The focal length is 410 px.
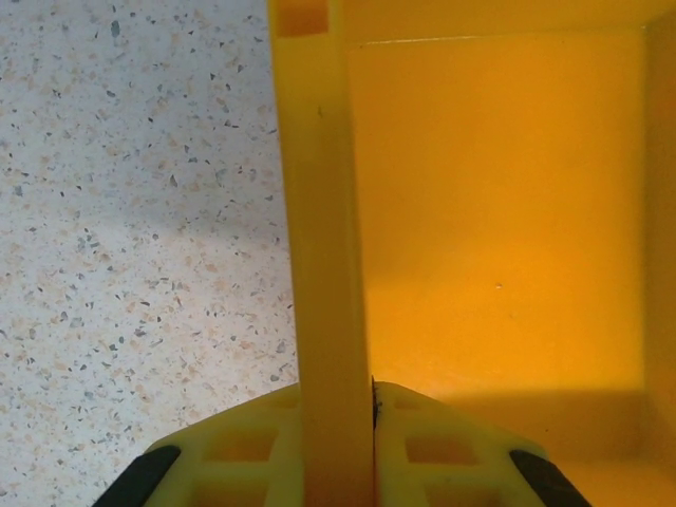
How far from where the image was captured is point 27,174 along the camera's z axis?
0.496ft

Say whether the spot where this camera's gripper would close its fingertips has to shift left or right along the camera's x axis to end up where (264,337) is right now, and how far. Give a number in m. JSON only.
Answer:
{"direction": "left", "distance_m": 0.028}

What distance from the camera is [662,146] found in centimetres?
12.6

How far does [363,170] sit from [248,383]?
8.7 cm

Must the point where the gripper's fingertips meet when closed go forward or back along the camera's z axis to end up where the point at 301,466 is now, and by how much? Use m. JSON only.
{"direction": "back", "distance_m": 0.036}

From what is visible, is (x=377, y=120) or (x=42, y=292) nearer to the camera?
(x=377, y=120)

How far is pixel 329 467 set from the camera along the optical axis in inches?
2.31

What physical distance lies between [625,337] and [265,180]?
0.133 metres

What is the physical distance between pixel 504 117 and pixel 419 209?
4.0 cm

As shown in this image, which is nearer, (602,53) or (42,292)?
(602,53)

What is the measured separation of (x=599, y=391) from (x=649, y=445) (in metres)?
0.025

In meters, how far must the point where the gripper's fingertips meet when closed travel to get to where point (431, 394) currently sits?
0.059

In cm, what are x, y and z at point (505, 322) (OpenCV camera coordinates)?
(5.6, 2.4, 13.8)

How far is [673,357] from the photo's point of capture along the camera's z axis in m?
0.128

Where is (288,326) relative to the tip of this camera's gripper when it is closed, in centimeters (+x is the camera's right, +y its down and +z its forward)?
(-1.9, -0.8, 5.5)

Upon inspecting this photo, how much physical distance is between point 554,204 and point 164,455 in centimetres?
12.9

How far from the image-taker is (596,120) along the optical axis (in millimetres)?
130

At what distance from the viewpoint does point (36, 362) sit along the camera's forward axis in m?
0.157

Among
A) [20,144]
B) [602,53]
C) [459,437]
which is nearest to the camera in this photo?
[459,437]

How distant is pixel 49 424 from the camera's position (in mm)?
158

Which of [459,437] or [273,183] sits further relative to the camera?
[273,183]

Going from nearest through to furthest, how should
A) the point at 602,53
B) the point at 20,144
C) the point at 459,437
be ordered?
1. the point at 459,437
2. the point at 602,53
3. the point at 20,144

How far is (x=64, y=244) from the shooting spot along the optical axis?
0.499 ft

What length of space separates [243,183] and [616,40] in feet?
0.425

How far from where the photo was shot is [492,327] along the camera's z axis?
138 mm

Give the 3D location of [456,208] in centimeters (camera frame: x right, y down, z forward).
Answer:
(3.9, -1.5, 13.5)

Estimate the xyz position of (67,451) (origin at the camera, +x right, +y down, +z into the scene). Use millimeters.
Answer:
(-106, 78, 159)
